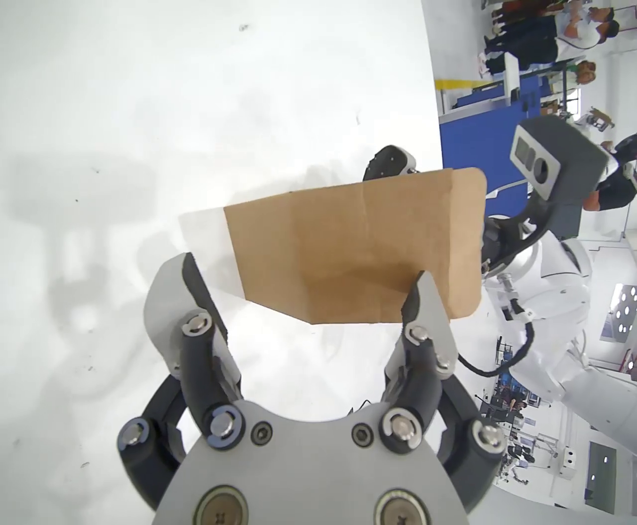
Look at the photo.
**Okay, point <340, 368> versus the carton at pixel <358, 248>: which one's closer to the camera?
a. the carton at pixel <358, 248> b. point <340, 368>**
a. the carton at pixel <358, 248>

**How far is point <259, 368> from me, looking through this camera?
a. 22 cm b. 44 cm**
a. 22 cm

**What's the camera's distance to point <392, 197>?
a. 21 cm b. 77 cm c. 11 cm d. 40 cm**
c. 11 cm

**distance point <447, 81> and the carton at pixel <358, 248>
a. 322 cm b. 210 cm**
a. 322 cm

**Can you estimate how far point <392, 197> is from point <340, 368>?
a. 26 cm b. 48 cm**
a. 26 cm

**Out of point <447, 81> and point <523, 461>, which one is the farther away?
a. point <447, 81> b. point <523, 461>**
b. point <523, 461>

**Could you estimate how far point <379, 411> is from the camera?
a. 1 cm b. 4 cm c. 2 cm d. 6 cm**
d. 6 cm

